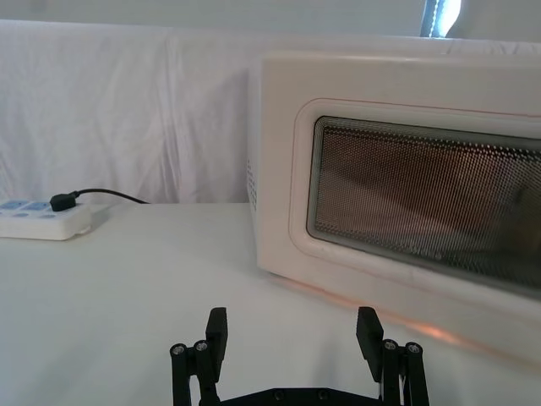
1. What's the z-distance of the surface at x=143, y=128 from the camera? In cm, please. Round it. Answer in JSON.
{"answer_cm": 62}
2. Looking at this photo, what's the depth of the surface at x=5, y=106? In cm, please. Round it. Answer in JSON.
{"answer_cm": 59}
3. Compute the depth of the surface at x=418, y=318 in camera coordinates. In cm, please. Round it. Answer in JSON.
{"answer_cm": 33}
